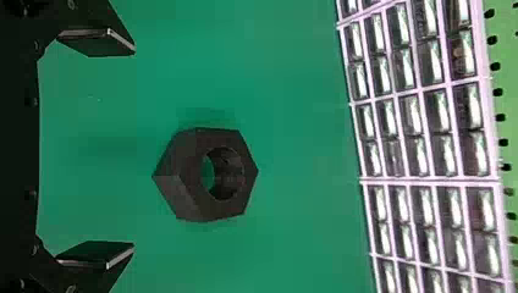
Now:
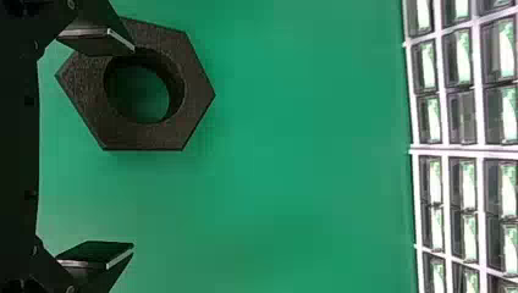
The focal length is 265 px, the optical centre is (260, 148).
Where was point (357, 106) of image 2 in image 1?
[326, 155]
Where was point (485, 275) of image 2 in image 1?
[419, 268]
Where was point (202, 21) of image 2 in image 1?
[230, 110]
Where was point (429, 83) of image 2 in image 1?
[370, 133]
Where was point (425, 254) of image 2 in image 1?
[378, 259]
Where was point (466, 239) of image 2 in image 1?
[405, 244]
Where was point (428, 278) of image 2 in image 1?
[382, 278]
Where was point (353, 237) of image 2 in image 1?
[333, 255]
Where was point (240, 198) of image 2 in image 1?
[262, 239]
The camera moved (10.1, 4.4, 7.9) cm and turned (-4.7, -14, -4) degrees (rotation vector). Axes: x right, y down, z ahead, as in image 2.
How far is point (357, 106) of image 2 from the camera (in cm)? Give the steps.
Match in image 1: (326, 155)
Lens distortion: small
With the camera's turn undone = (326, 155) rotated by (4.7, 14, 4) degrees = (401, 140)
Parallax in x = 401 - 357 = 44 px
Pixels from centre = 401 - 260 = 141 px
Depth = (focal length * move right - pixels from centre * move ahead) / parallax = (265 * 10.1 - 141 * 7.9) / 44 = (2676.5 - 1113.9) / 44 = 1562.6 / 44 = 35.5 cm
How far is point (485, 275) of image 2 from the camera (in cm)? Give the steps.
Match in image 1: (419, 268)
Lens distortion: small
With the camera's turn undone = (419, 268) rotated by (4.7, 14, 4) degrees = (505, 278)
Parallax in x = 505 - 485 = 20 px
Pixels from centre = 505 - 260 = 245 px
Depth = (focal length * move right - pixels from centre * move ahead) / parallax = (265 * 10.1 - 245 * 7.9) / 20 = (2676.5 - 1935.5) / 20 = 741 / 20 = 37.0 cm
